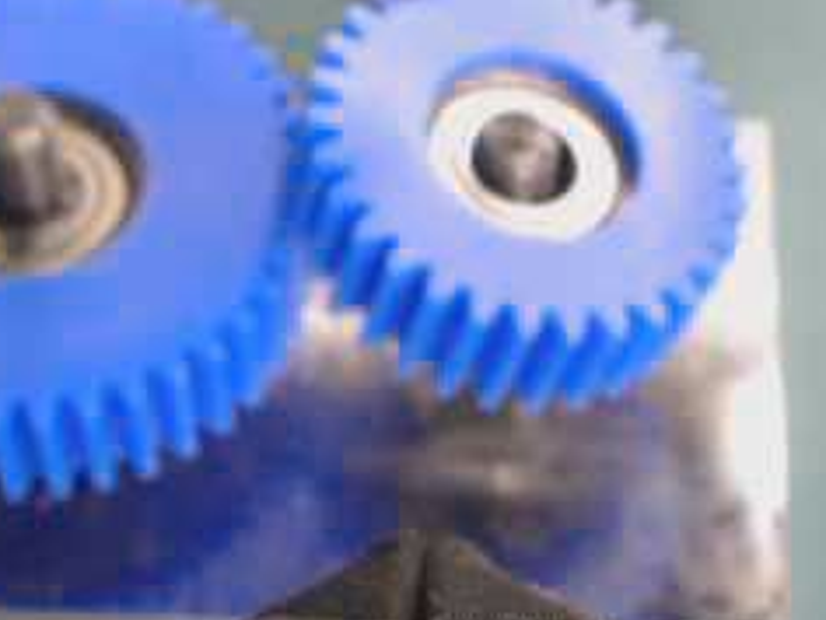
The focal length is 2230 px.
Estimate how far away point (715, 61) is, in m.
0.37
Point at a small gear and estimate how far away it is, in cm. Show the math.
Pixel: (523, 187)
Opposite edges: (302, 185), (740, 185)
Apparent span = 740 − 302 = 438 px
True span ≈ 5.3 cm
Distance from the camera = focal length × true span / apparent span = 2230 × 5.3 / 438 = 27.0 cm
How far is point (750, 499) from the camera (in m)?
0.30
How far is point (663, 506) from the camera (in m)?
0.30
